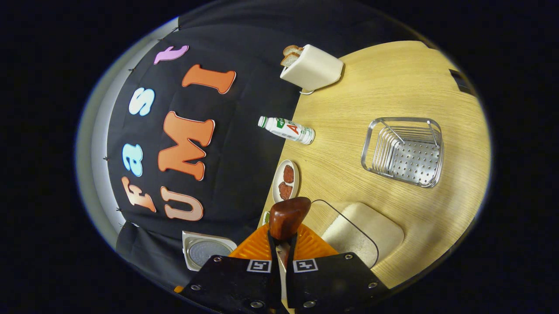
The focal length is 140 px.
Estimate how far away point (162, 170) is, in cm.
58.8
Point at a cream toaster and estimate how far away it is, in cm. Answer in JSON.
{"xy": [311, 67], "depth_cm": 30.0}
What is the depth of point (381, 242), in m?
0.13
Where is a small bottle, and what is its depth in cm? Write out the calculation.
Location: (285, 129)
Edges: (258, 120), (314, 137)
Apparent span = sqrt((314 - 258)^2 + (137 - 120)^2) = 59 px
Actual span: about 17.7 cm
Depth = focal length * actual span / apparent span = 140 * 17.7 / 59 = 42.0 cm
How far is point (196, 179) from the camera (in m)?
0.67
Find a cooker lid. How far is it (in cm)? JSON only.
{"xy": [205, 249], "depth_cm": 37.2}
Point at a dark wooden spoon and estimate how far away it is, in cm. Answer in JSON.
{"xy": [285, 218], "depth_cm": 8.8}
